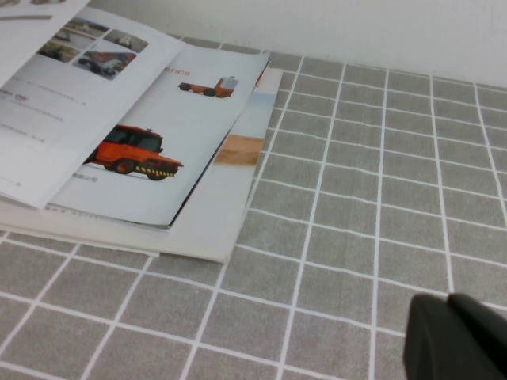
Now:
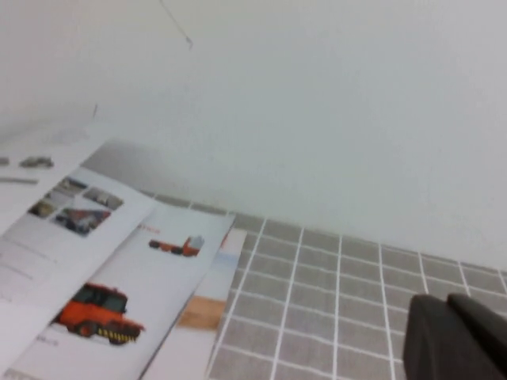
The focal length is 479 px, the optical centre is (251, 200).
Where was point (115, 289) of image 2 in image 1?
[148, 130]
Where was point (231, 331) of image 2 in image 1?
[271, 166]
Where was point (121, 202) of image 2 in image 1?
[145, 43]
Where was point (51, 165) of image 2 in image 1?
[63, 0]
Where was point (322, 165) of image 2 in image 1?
out of view
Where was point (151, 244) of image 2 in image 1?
[182, 86]
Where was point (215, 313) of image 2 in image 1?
[253, 150]
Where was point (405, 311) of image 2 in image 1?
[457, 140]
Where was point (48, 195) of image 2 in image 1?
[68, 39]
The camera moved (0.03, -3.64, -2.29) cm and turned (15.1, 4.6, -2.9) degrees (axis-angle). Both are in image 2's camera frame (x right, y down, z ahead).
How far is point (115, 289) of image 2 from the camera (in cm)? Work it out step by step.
Match in image 1: (148, 130)
Lens distortion: small
Corrected for the turn = (148, 130) rotated by (-15.1, -4.6, 2.9) degrees = (108, 251)
Disparity in y = 251 - 289 = -38 px
Pixels from centre = 251 - 200 = 51 px
Depth = (focal length * move down - pixels from centre * move ahead) / disparity = (479 * (-3.64) - 51 * (-2.29)) / (-38) = (-1743.56 - (-116.79)) / (-38) = -1626.77 / (-38) = 42.8 cm
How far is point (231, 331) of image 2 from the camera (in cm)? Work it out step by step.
Match in image 1: (271, 166)
Lens distortion: small
Corrected for the turn = (271, 166) rotated by (-15.1, -4.6, 2.9) degrees = (231, 294)
Disparity in y = 294 - 331 = -37 px
Pixels from centre = 294 - 200 = 94 px
Depth = (focal length * move down - pixels from centre * move ahead) / disparity = (479 * (-3.64) - 94 * (-2.29)) / (-37) = (-1743.56 - (-215.26)) / (-37) = -1528.3 / (-37) = 41.3 cm
